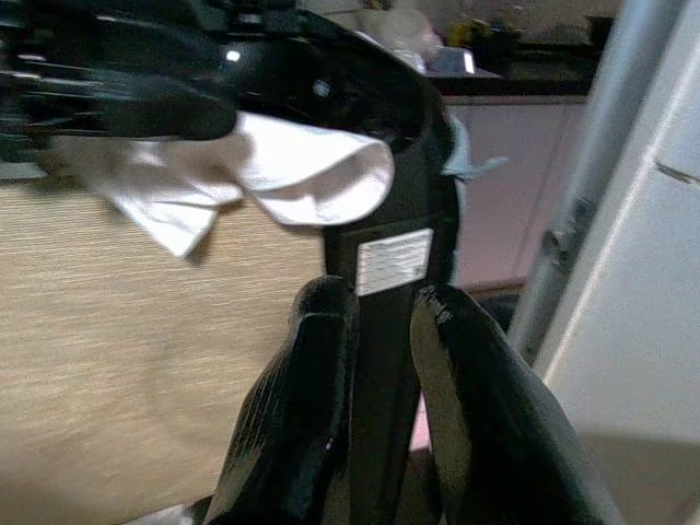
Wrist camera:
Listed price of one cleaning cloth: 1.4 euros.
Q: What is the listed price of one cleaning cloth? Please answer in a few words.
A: 1.4 euros
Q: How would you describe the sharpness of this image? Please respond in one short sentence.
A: The image is somewhat blurry and grainy.
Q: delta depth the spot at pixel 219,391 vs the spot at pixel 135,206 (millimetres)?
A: 83
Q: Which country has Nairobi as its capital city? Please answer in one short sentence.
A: Nairobi is the capital city of Kenya.
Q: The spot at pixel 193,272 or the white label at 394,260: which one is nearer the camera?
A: spot at pixel 193,272
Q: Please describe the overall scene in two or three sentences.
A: Two dark gripper fingers extend from the bottom of the view toward a black object bearing a white printed label. A white cloth lies beneath dark equipment at the upper left, above a beige surface. Pale cabinet-like panels with a dark top are visible in the background, and a white panel with a metallic edge stands on the right.
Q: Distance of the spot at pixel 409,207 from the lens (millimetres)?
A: 302
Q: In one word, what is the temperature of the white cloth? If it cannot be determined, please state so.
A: Indeterminable
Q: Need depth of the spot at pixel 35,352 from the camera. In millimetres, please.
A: 250
